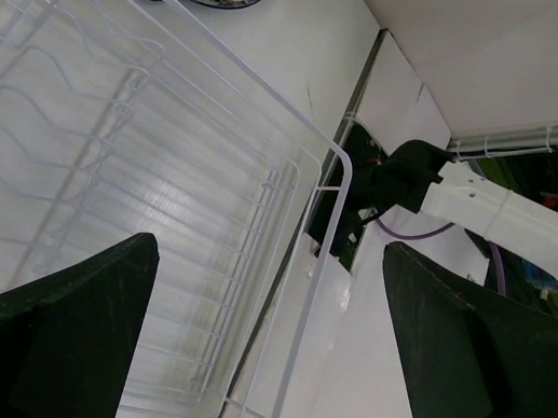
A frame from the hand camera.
(1) Between the point at (447,265) and the point at (363,46), which is nearer the lens?
Solution: the point at (363,46)
(2) What's the camera's distance to the point at (118,361) (millimetres)?
Solution: 120 mm
(3) i need the depth for the point at (413,124)
Answer in millimetres.
Solution: 766 mm
(4) how far apart the point at (316,0) and the point at (363,46)
Answer in millimetres.
Solution: 117 mm
